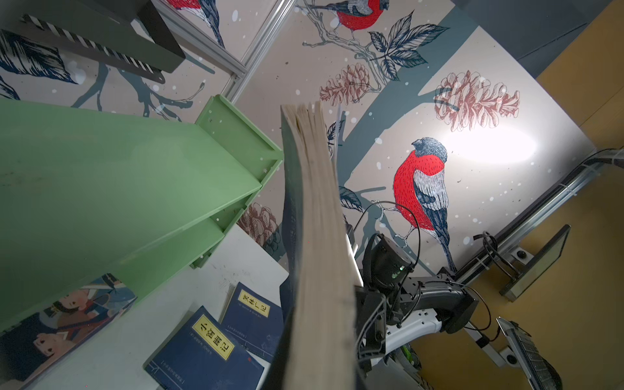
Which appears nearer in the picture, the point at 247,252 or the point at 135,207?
the point at 135,207

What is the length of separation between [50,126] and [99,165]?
0.187ft

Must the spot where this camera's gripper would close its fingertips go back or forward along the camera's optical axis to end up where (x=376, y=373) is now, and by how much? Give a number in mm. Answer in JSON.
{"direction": "back", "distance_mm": 30}

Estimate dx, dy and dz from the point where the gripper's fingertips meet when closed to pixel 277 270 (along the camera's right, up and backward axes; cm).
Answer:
(-11.7, -21.6, -68.2)

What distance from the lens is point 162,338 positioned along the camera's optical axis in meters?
0.400

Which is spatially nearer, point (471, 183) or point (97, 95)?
point (97, 95)

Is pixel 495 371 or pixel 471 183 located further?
pixel 495 371

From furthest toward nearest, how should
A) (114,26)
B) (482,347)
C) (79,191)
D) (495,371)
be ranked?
(495,371) > (482,347) > (114,26) > (79,191)

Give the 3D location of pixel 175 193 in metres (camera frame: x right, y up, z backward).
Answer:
(-0.173, -0.004, -0.279)

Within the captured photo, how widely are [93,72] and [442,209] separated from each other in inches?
38.12

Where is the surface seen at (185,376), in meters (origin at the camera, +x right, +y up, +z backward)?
(-0.214, -0.298, -0.375)

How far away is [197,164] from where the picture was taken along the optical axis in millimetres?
369

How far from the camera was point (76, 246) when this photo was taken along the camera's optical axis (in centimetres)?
15.9

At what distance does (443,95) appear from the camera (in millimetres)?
664

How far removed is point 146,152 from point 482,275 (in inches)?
41.40

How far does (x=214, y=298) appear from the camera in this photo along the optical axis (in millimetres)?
532

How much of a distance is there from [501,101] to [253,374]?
2.849 ft

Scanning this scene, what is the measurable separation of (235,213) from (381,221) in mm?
499

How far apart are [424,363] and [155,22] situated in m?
1.296

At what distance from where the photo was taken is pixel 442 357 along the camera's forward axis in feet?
2.885

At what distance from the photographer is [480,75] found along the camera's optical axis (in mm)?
637

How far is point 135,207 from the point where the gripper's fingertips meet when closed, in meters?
0.221

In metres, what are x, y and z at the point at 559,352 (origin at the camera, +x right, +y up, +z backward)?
(0.887, -0.542, -0.781)

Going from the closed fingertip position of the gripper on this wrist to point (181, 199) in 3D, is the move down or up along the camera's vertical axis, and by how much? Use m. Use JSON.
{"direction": "up", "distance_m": 0.040}

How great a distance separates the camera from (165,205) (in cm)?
25.3

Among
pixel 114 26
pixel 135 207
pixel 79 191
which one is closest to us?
pixel 79 191

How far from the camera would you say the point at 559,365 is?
2.570 ft
